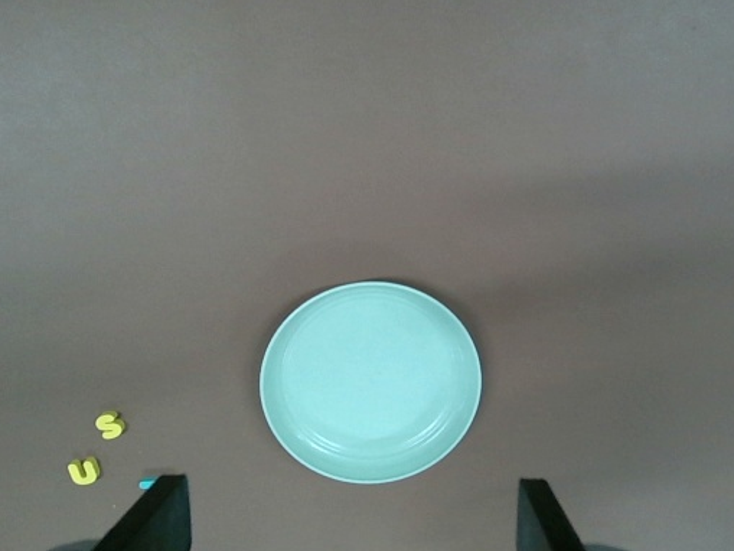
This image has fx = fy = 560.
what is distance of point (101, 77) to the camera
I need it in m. 0.450 m
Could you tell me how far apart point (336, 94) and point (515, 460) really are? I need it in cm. 38.7 cm
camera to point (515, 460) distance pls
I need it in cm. 54.9 cm
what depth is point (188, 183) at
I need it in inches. 18.6 in
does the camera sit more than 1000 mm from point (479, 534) no
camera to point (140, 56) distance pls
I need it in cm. 44.7 cm
